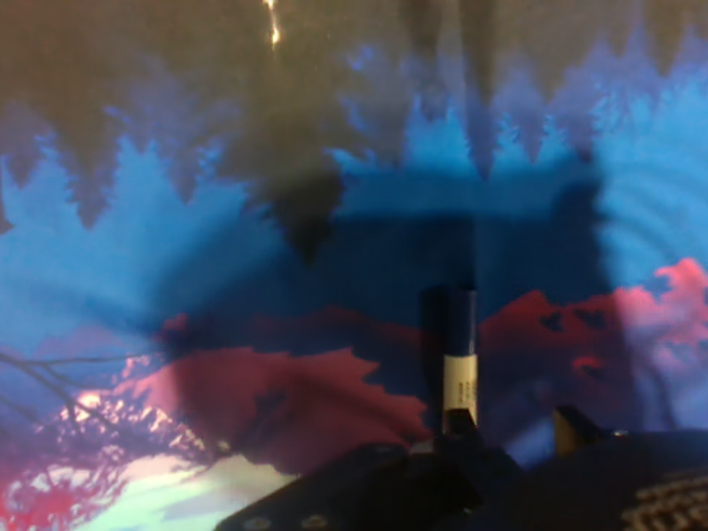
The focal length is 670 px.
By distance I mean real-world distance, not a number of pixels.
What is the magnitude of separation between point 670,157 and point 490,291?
0.103 m

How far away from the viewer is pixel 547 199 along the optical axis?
300 mm

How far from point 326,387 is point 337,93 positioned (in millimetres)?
132

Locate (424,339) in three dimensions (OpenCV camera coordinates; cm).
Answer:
(3.3, 3.5, 31.0)

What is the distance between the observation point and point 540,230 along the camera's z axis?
0.303 metres

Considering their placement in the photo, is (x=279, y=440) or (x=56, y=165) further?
(x=279, y=440)

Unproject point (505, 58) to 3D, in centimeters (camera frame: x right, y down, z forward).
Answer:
(6.5, -8.9, 28.4)

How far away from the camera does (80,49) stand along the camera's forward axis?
27.4 centimetres

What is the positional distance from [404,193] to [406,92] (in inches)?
1.71

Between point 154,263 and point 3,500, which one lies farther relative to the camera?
point 3,500

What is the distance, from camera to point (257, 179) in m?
0.289

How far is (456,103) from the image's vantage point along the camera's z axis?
11.29 inches

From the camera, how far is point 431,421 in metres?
0.320

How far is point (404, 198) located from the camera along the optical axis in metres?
0.295

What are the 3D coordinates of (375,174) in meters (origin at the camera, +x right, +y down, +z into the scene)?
(0.009, -0.040, 0.292)

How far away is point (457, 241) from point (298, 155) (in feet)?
0.264

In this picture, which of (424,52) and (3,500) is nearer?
(424,52)

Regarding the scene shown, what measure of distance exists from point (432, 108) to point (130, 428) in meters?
0.196

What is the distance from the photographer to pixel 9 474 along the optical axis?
310 mm

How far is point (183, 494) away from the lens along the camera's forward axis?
1.046ft

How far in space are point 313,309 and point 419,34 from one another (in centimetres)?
12.8
